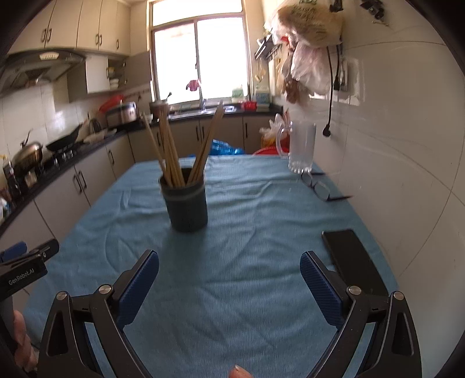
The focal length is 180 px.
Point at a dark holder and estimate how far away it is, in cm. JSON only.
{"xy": [186, 203], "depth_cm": 29.0}
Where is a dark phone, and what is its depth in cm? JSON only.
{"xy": [356, 268], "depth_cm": 21.5}
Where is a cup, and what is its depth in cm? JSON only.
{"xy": [302, 134], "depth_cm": 46.0}
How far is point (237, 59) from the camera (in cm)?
155.4
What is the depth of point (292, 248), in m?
0.279
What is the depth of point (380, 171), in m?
0.361
